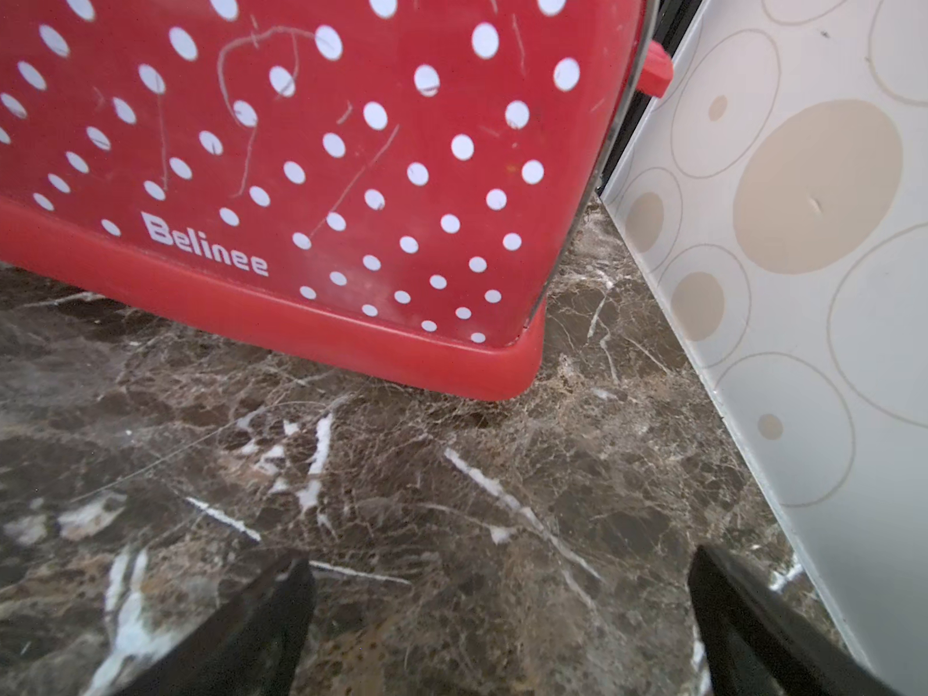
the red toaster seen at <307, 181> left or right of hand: left
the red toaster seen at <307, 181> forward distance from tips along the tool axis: 7 centimeters
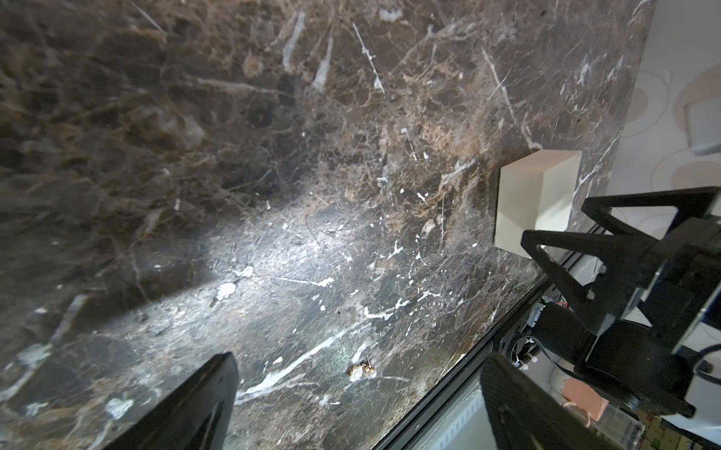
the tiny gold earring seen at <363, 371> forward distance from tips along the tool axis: 7 centimeters
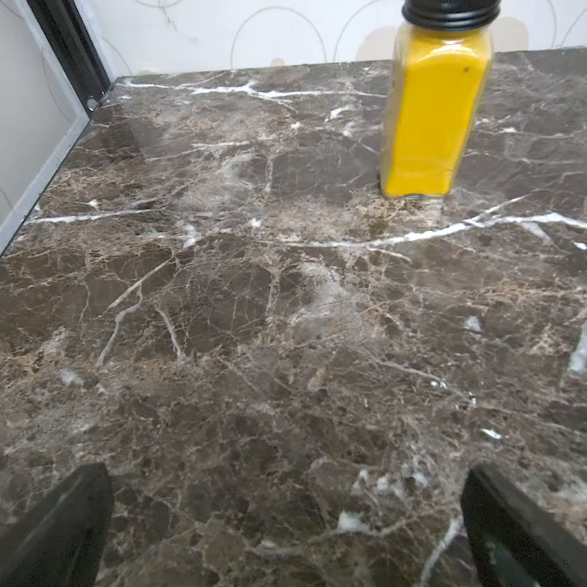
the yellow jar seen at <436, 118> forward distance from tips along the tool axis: 14 centimeters
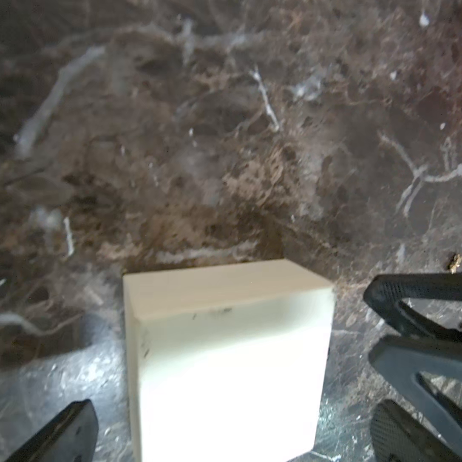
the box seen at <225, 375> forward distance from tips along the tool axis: 1 centimeter
